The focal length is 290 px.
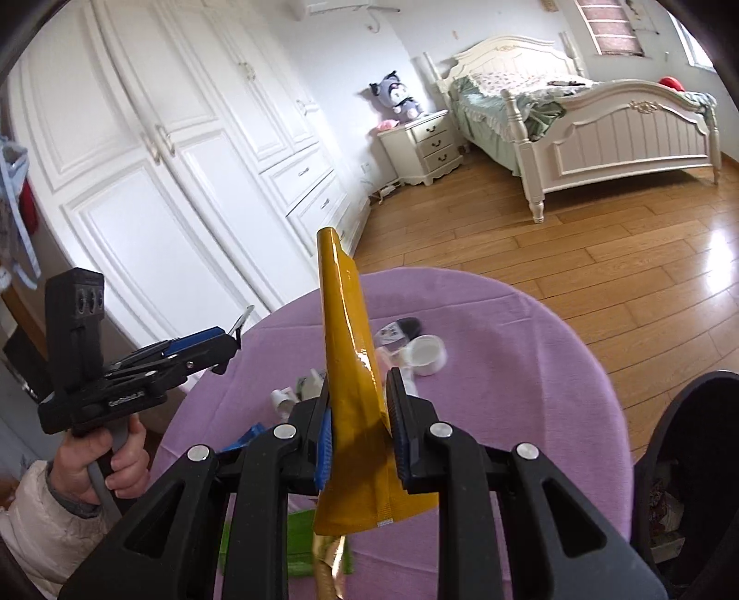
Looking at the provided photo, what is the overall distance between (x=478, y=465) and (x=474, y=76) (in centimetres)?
332.8

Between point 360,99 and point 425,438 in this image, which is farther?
point 360,99

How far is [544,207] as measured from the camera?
1.291 meters

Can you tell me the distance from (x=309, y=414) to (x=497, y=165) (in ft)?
8.572

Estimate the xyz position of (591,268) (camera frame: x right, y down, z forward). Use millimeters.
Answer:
(911, -156, 849)

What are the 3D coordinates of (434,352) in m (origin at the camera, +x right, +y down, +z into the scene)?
(0.065, 0.040, 0.248)

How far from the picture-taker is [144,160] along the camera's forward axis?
58.1 cm

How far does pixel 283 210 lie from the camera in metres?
1.206

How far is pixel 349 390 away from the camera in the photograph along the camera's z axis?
0.332ft

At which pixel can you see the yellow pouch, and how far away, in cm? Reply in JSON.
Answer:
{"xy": [351, 369], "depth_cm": 10.6}

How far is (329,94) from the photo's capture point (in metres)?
2.093

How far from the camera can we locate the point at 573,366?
6.81 inches

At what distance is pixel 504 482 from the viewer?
6.1 centimetres

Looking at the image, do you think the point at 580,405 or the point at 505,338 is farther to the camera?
the point at 505,338

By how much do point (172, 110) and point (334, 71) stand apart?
208.3 cm

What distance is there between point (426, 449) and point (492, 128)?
1.813 metres

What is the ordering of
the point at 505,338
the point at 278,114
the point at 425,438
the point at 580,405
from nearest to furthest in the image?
the point at 425,438, the point at 580,405, the point at 505,338, the point at 278,114

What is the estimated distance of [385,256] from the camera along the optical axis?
5.502ft
